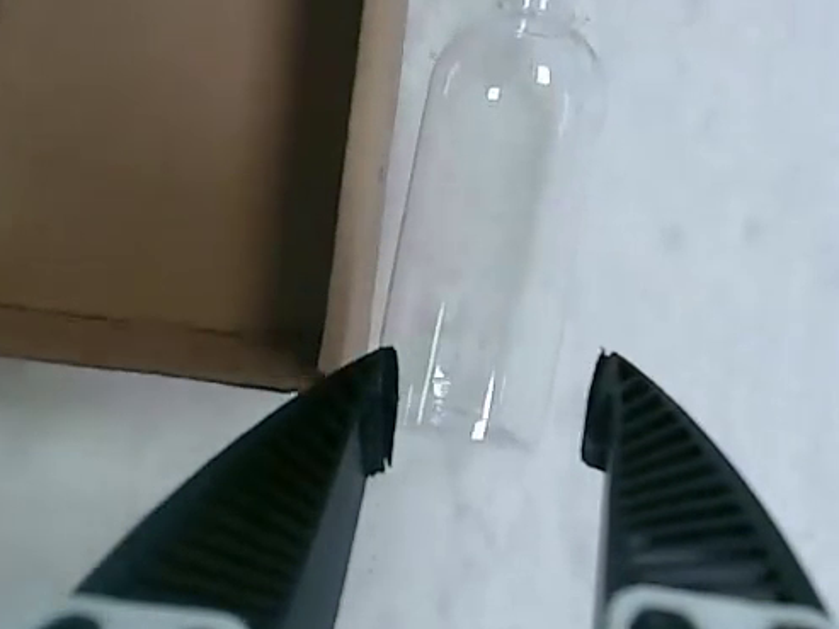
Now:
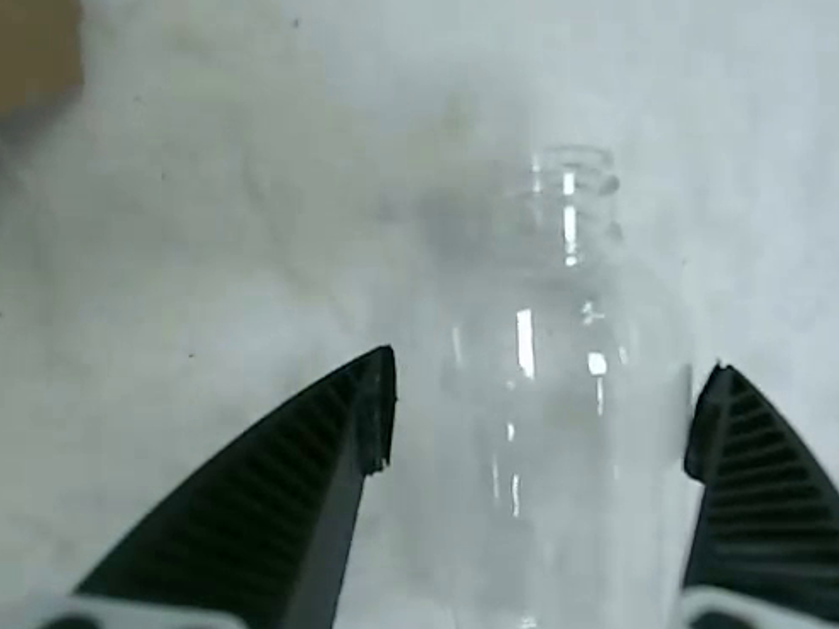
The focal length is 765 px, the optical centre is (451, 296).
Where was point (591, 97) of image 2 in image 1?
hidden
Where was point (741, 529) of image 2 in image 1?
on the gripper
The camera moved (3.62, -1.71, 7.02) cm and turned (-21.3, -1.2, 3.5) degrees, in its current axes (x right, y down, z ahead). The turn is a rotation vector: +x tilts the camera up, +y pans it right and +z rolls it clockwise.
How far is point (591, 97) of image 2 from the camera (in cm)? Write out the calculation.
Match in image 1: hidden, so can't triangulate
Depth ≈ 13.6 cm
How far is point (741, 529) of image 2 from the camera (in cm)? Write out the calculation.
Match in image 1: it moves with the camera, so can't triangulate
Depth ≈ 9.2 cm
